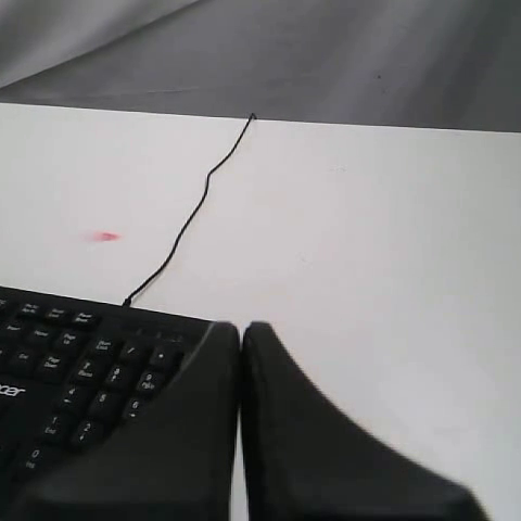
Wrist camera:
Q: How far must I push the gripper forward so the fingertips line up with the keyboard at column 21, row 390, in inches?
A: Roughly 5.8 inches.
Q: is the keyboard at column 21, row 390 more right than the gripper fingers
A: No.
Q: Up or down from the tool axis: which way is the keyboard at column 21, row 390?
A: Down.
